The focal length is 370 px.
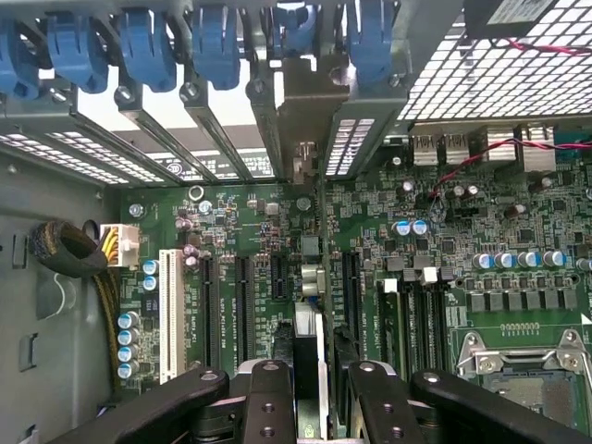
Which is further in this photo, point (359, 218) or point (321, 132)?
point (359, 218)

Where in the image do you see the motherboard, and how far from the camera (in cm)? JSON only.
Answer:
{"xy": [444, 230], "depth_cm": 21.3}

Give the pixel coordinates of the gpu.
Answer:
[310, 351]

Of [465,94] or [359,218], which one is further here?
[359,218]

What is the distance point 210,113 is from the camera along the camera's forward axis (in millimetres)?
118

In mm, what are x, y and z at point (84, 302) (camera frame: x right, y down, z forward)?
(-113, 41, 193)

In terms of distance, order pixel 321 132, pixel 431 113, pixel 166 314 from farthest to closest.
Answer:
1. pixel 166 314
2. pixel 431 113
3. pixel 321 132

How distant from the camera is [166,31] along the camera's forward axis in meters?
0.101

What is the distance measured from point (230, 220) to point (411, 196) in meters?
0.108

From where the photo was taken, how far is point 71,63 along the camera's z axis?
9.9 centimetres

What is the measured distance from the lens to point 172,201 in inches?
8.57

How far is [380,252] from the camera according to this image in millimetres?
213

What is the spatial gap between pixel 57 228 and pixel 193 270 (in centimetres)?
7.4

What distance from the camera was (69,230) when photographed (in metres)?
0.169

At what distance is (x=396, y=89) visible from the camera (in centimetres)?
10.9

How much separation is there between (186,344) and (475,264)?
173 mm

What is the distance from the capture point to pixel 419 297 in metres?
0.207

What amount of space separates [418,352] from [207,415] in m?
0.149

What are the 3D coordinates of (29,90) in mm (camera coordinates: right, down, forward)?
(-79, -40, 107)
